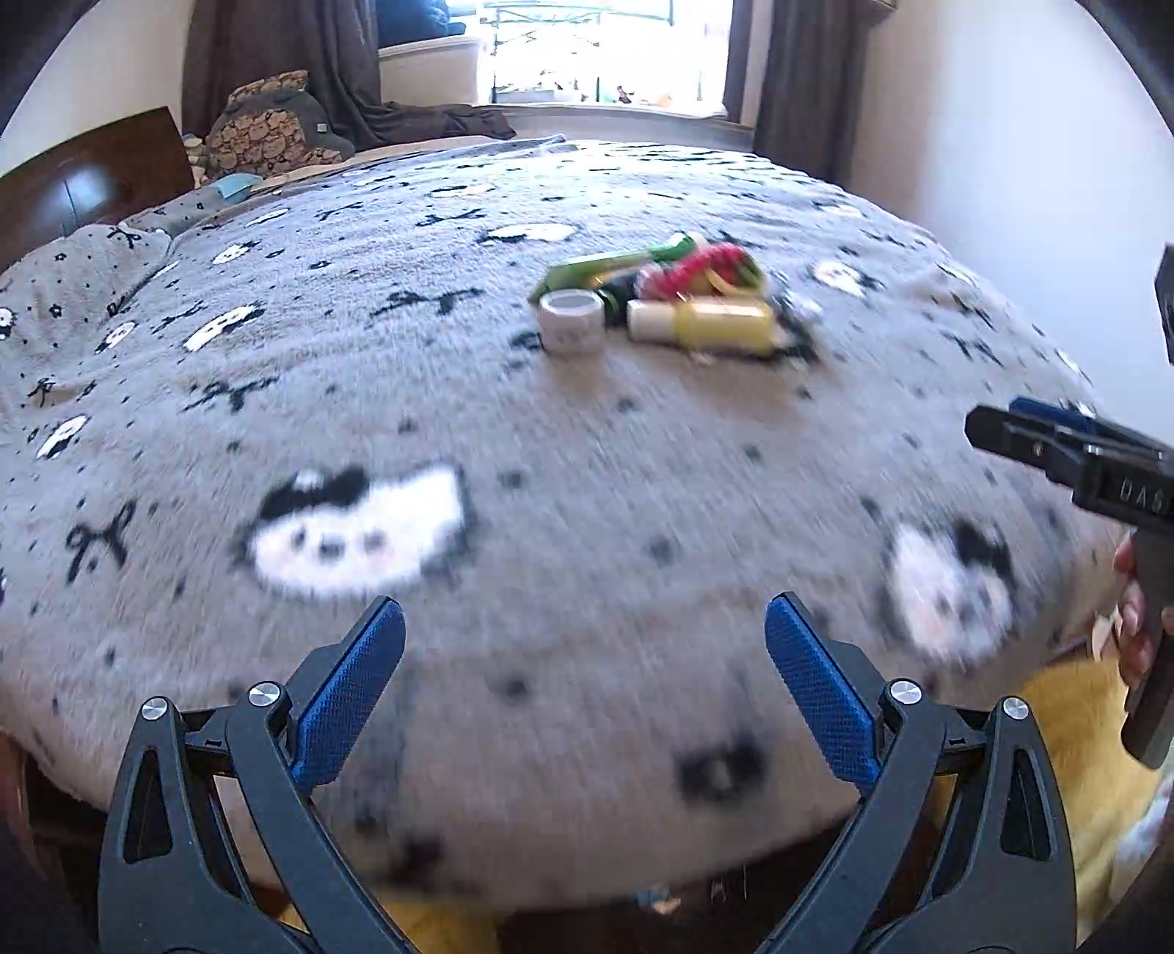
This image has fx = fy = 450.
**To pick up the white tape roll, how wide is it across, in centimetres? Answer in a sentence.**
The physical width of the white tape roll comes out to 3.4 centimetres.

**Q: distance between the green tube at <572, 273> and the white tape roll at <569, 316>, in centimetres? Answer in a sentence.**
Between the green tube at <572, 273> and the white tape roll at <569, 316>, the distance is 7.1 centimetres.

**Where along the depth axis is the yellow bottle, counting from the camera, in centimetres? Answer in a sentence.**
The camera sees the yellow bottle at a depth of 22.8 centimetres.

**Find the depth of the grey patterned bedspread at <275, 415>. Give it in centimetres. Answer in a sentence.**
The scene depth at the grey patterned bedspread is 19.9 centimetres.

